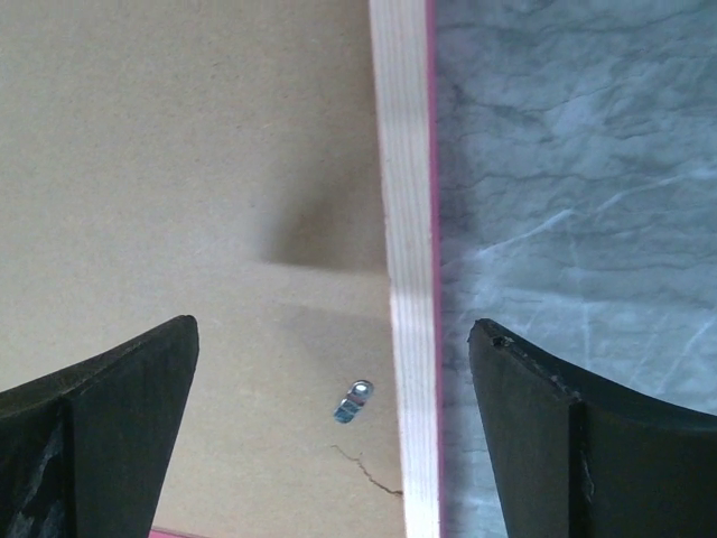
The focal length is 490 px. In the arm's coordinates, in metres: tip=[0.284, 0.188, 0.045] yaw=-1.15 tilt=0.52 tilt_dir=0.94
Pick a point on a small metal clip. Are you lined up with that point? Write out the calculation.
Small metal clip: at (361, 391)
Where the gripper would land: (356, 290)
Gap right in the picture ≈ 0.002 m
Gap up in the picture ≈ -0.045 m
Picture right, in the arm's axes = (cos(yaw), sin(yaw)) = (cos(-1.15), sin(-1.15)) = (0.408, -0.913)
Picture up, in the arm's axes = (-sin(yaw), cos(yaw)) = (0.913, 0.408)
Move = gap right × picture right + gap up × picture up = 0.002 × (0.408, -0.913) + (-0.045) × (0.913, 0.408) = (-0.040, -0.020) m
New position = tip + move = (0.284, 0.188) + (-0.040, -0.020) = (0.244, 0.168) m
Distance to move = √((-0.040)² + (-0.020)²) = 0.045 m
Lined up (within 0.02 m)? 0.045 ≥ 0.02, so no
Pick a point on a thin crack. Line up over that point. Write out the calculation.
Thin crack: at (357, 460)
Where the gripper would land: (356, 290)
Gap right in the picture ≈ 0.001 m
Gap up in the picture ≈ -0.081 m
Picture right, in the arm's axes = (cos(yaw), sin(yaw)) = (cos(-1.15), sin(-1.15)) = (0.408, -0.913)
Picture up, in the arm's axes = (-sin(yaw), cos(yaw)) = (0.913, 0.408)
Move = gap right × picture right + gap up × picture up = 0.001 × (0.408, -0.913) + (-0.081) × (0.913, 0.408) = (-0.074, -0.034) m
New position = tip + move = (0.284, 0.188) + (-0.074, -0.034) = (0.210, 0.154) m
Distance to move = √((-0.074)² + (-0.034)²) = 0.081 m
Lined up before moving (within 0.02 m)? 0.081 ≥ 0.02, so no
